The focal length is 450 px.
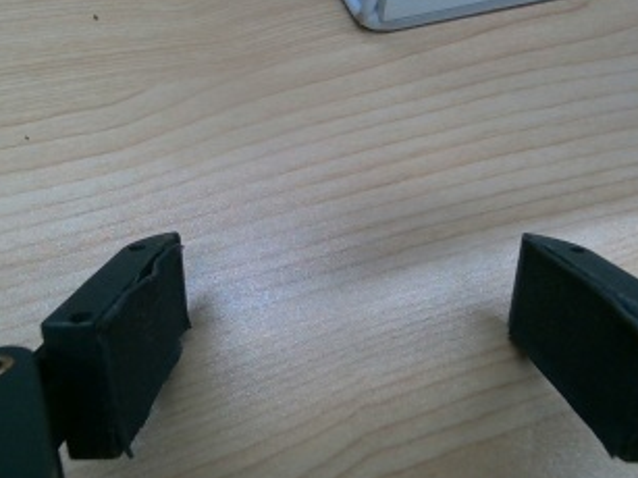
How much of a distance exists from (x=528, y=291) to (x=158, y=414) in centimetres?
7.9

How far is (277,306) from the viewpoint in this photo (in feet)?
0.35

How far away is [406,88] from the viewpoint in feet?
0.47

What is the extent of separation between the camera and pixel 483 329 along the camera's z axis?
106 millimetres

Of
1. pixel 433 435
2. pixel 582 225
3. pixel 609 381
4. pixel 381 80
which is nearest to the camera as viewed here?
pixel 609 381

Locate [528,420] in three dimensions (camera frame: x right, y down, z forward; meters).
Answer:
(0.044, 0.038, 0.096)

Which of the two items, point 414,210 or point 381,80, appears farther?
point 381,80

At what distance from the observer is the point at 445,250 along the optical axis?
115mm

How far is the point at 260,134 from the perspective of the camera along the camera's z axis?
131mm

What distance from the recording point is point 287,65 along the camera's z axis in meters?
0.14

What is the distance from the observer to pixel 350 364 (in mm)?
101

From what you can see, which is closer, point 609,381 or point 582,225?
point 609,381

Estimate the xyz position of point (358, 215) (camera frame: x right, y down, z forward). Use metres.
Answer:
(0.010, -0.006, 0.119)

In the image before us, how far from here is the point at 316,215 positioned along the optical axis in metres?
0.12

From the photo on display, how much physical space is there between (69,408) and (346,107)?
10.8 cm

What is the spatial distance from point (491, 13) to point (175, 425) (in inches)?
6.46

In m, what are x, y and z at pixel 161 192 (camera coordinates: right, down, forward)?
(-0.043, -0.013, 0.121)

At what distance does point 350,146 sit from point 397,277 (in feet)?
0.14

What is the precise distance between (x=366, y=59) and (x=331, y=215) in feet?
0.20

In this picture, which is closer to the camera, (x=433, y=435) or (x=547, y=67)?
(x=433, y=435)

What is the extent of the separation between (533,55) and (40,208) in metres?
0.16

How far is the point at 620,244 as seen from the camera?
0.385 ft

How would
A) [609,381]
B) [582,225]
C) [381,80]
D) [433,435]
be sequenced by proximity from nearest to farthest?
[609,381], [433,435], [582,225], [381,80]
